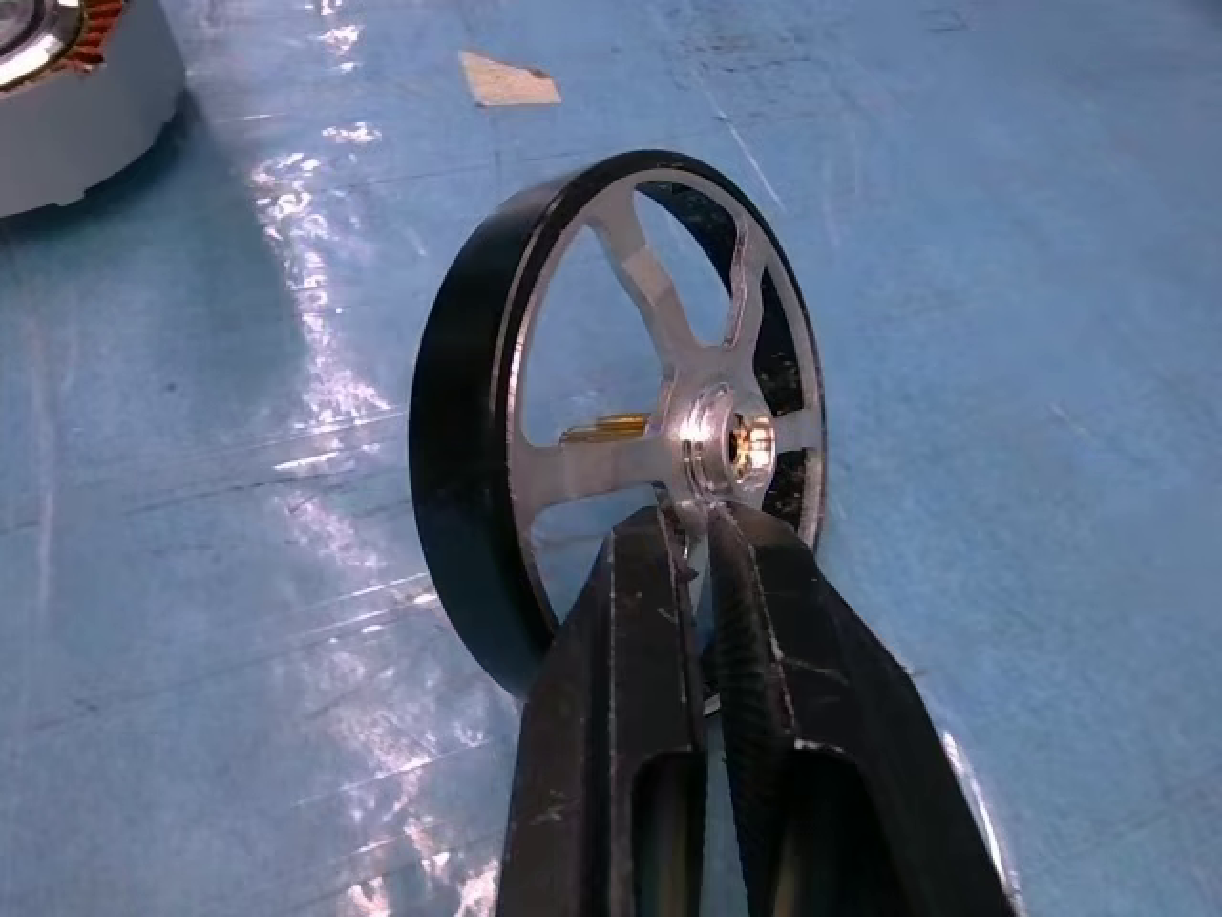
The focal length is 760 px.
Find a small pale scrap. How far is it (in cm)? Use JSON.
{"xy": [499, 85], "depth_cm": 20.7}
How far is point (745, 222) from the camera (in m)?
0.127
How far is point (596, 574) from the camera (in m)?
0.085
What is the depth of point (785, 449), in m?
0.137
